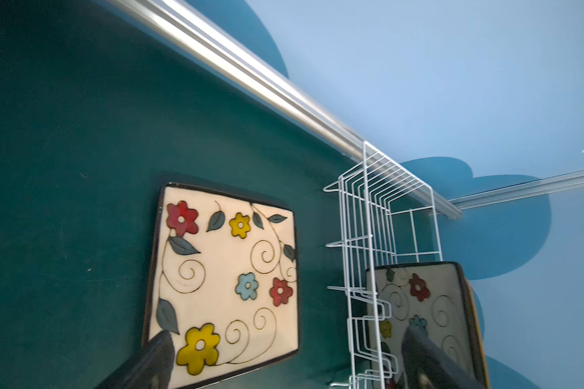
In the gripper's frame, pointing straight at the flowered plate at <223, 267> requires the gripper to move down.
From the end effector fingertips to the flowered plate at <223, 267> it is 215 mm.
